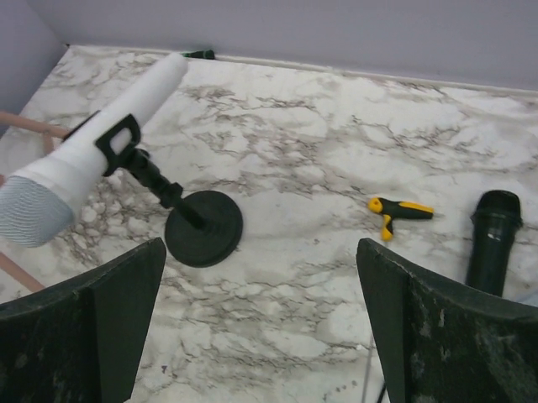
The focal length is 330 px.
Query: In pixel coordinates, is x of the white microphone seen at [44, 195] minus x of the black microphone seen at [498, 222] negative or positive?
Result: negative
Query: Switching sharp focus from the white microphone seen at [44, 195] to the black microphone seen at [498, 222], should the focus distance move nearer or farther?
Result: farther
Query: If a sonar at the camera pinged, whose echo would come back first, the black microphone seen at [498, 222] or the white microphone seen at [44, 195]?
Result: the white microphone
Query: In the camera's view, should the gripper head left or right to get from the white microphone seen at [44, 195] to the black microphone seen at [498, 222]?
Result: right
